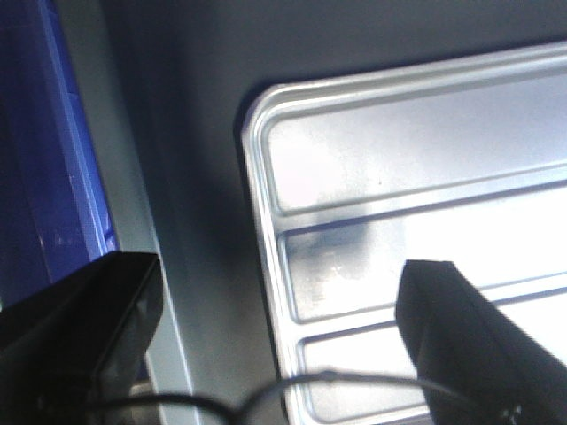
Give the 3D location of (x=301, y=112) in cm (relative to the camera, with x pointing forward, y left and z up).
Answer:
(15.1, -1.0, 2.8)

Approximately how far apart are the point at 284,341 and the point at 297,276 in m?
0.025

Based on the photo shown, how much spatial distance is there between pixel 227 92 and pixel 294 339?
94 mm

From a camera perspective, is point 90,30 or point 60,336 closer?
point 60,336

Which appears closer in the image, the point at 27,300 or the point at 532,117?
the point at 27,300

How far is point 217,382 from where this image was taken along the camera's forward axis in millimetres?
170

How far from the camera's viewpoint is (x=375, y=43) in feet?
0.496

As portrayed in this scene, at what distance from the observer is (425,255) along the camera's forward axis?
0.164 metres

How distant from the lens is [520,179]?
165 millimetres

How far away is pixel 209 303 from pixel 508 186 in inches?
4.72

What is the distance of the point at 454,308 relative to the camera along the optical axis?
0.319 ft

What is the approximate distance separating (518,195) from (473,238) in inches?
0.92

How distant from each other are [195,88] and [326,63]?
1.79 inches

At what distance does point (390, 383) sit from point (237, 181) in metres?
0.099

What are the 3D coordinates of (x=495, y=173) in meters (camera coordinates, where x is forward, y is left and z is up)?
(0.163, -0.082, 0.007)

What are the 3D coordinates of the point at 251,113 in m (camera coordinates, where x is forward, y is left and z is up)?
(0.147, 0.007, 0.026)

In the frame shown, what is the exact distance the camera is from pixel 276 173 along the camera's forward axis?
154mm

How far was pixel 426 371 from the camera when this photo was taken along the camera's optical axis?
0.099 m

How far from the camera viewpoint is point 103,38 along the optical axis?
14.3 cm

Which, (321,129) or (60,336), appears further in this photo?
(321,129)

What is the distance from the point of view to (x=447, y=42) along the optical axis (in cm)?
15.3
